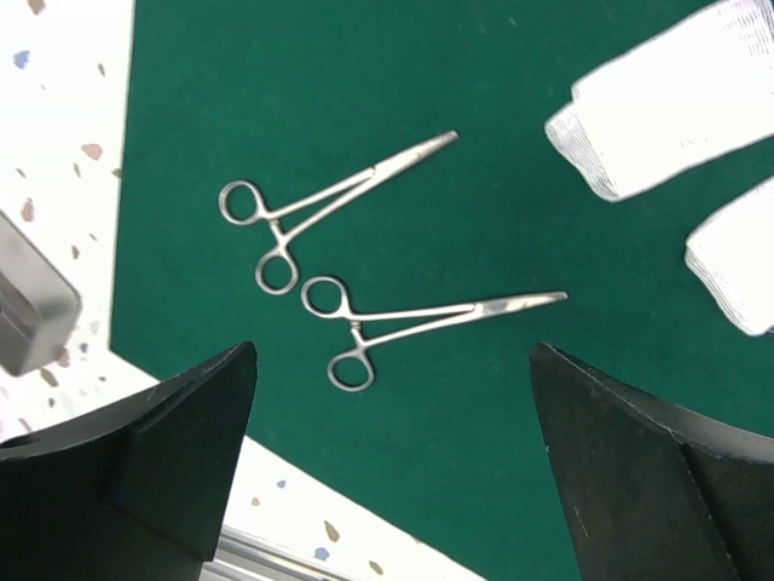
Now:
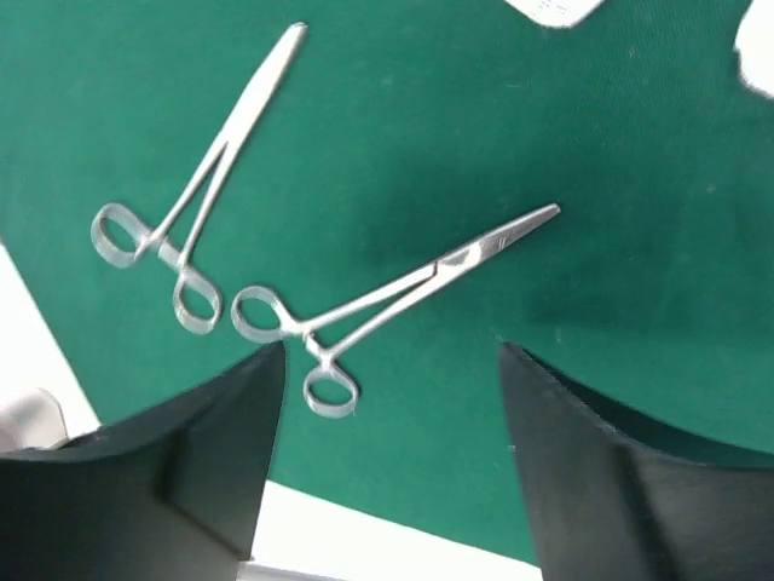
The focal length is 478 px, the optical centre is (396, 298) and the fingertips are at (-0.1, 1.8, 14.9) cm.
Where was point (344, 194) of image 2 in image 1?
[434, 239]
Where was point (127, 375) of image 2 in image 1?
[170, 308]
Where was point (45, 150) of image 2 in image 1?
[217, 126]
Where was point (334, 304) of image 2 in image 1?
[388, 309]
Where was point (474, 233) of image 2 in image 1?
[509, 292]
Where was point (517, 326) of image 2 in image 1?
[512, 362]
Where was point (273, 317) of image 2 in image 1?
[334, 304]
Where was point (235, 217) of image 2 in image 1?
[342, 227]
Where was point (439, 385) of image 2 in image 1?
[438, 389]
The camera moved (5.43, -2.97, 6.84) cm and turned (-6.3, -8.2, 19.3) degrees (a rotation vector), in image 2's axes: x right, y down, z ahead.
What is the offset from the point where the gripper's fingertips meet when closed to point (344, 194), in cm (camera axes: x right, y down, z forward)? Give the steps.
Match in image 1: (434, 239)
Lens distortion: small
Without the rotation = (434, 239) rotated by (6.3, 8.2, -19.3) degrees = (473, 163)
Parallax in x = 473 - 344 = 129 px
Pixels from centre = 473 - 396 = 77 px
Depth = (focal length * move right - pixels from centre * move ahead) / parallax = (478 * 5.43 - 77 * 6.84) / 129 = (2595.54 - 526.68) / 129 = 2068.86 / 129 = 16.0 cm
Right of the camera = (x - centre x) * depth / focal length = (344 - 396) * 16.0 / 478 = -1.7 cm
Down from the camera = (y - centre y) * depth / focal length = (194 - 298) * 16.0 / 478 = -3.5 cm
From the fingertips = (right, down, depth) - fingertips = (-1.7, -3.5, 16.0) - (-0.1, 1.8, 14.9) = (-1.6, -5.3, 1.1) cm
If I closed now, would that point be between the fingertips? no
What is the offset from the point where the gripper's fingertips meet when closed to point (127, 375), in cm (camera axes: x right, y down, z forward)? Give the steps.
Match in image 1: (170, 308)
Lens distortion: small
Without the rotation = (170, 308) rotated by (6.3, 8.2, -19.3) degrees = (255, 316)
Parallax in x = 255 - 127 = 128 px
Pixels from centre = 255 - 396 = -141 px
Depth = (focal length * move right - pixels from centre * move ahead) / parallax = (478 * 5.43 - (-141) * 6.84) / 128 = (2595.54 - (-964.44)) / 128 = 3559.98 / 128 = 27.8 cm
Right of the camera: about -15.9 cm
Down from the camera: about 4.6 cm
From the fingertips = (right, down, depth) - fingertips = (-15.9, 4.6, 27.8) - (-0.1, 1.8, 14.9) = (-15.8, 2.8, 12.9) cm
If I closed now, would that point be between the fingertips? no
